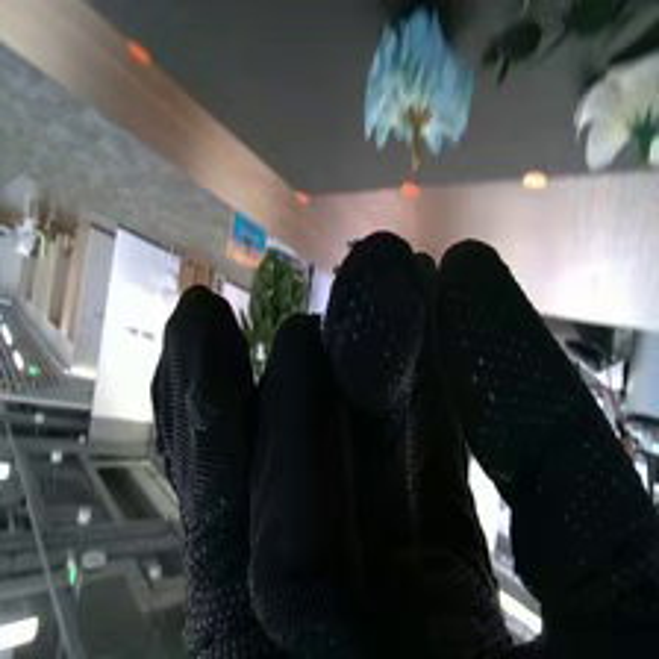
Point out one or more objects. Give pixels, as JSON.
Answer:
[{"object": "blue flower", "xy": [419, 80]}]

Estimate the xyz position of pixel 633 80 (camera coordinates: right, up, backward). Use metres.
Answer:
(0.132, 0.061, -0.145)

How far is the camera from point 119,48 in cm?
22.2

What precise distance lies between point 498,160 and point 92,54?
0.285 meters

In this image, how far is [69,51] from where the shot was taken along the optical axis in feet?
0.781

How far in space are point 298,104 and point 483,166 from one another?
0.421ft

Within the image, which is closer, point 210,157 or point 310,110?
point 310,110

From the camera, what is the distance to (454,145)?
0.218 meters

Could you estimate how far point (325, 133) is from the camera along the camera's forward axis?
0.244 meters

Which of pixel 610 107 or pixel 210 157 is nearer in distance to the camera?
pixel 610 107

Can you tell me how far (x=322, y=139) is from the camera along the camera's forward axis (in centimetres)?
25.2

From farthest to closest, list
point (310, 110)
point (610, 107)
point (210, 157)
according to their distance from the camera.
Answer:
point (210, 157)
point (310, 110)
point (610, 107)

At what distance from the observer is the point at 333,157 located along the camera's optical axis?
0.268 m

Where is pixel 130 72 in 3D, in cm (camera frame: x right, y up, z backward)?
(-14.7, 10.4, -24.0)

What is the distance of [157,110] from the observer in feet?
0.899

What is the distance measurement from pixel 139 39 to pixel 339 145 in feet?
0.451

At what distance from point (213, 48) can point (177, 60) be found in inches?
1.36

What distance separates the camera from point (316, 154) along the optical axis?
27.2 centimetres
